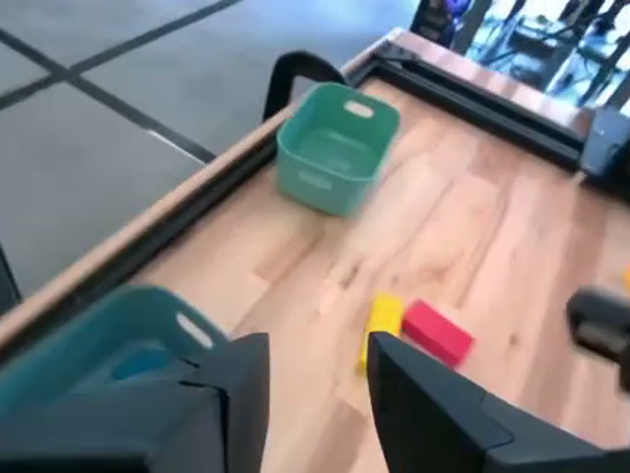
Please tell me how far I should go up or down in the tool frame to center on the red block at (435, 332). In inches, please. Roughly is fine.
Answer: 5 inches down
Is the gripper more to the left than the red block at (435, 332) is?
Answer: yes
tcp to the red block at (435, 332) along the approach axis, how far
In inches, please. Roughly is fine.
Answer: roughly 11 inches
